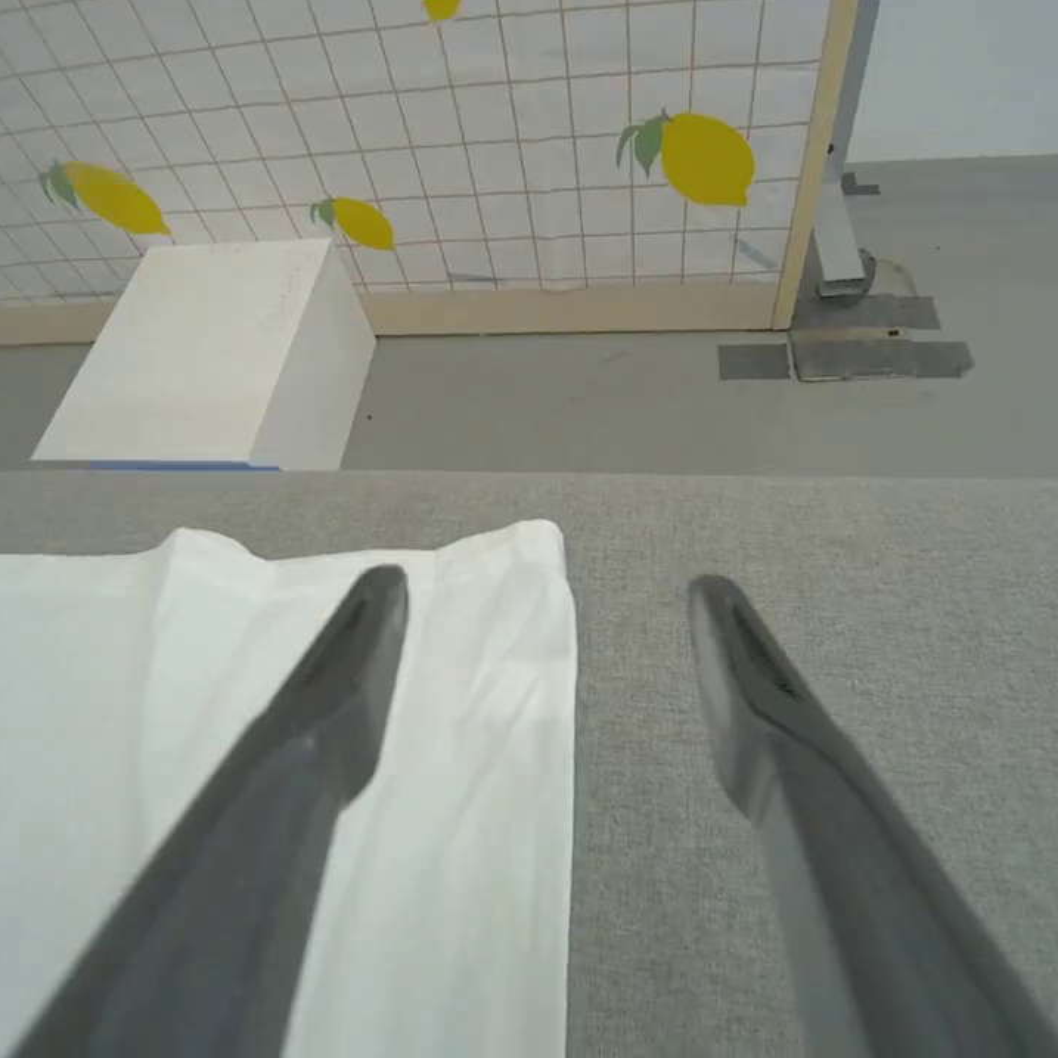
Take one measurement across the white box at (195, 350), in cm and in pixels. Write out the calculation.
Real size: about 28.6 cm
Edge pixels: (92, 347), (371, 357)
Size in the image = sqrt((371 - 92)^2 + (357 - 347)^2) = 279 px
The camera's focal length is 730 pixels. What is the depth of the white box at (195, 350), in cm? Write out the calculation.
Distance = focal length * real size / size in the image = 730 * 28.6 / 279 = 74.8 cm
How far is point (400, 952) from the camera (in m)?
0.198
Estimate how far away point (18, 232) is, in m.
0.805
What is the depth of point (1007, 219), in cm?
82.0
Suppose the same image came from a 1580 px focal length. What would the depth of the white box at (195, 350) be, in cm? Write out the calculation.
Distance = focal length * real size / size in the image = 1580 * 28.6 / 279 = 162.0 cm
